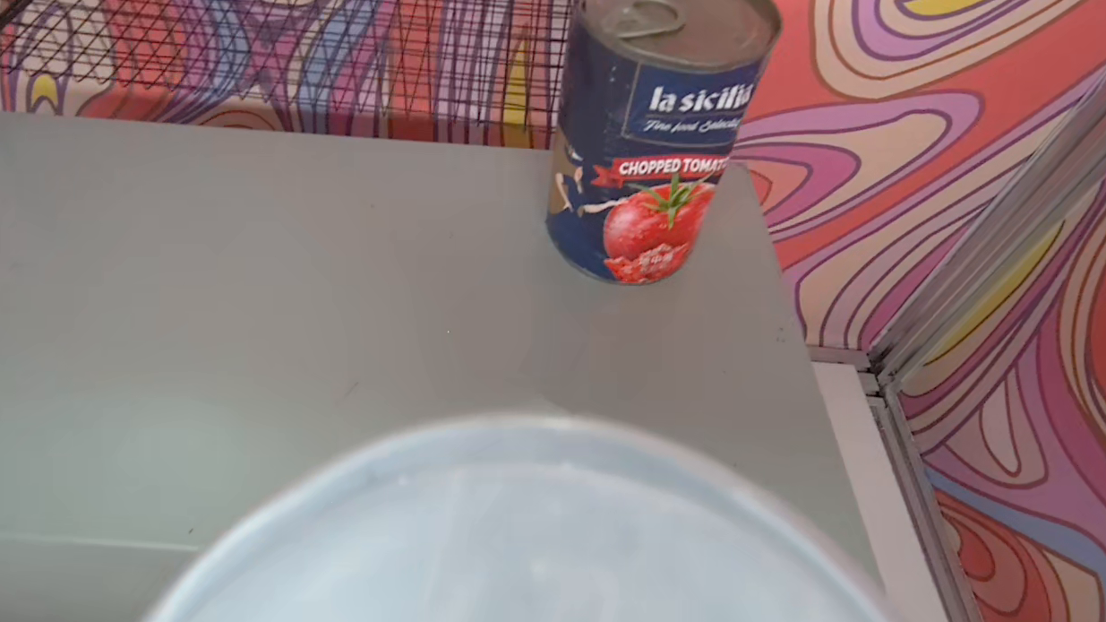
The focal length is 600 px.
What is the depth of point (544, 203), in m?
0.311
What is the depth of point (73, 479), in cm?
21.2
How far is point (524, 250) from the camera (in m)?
0.290
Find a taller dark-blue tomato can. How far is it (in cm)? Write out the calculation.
Pixel: (672, 37)
Edge pixels: (563, 84), (729, 151)
Apparent size = √((729 − 563)² + (151 − 84)²) = 179 px
Real size ≈ 6.8 cm
Distance from the camera = focal length × real size ÷ apparent size = 600 × 6.8 ÷ 179 = 22.8 cm
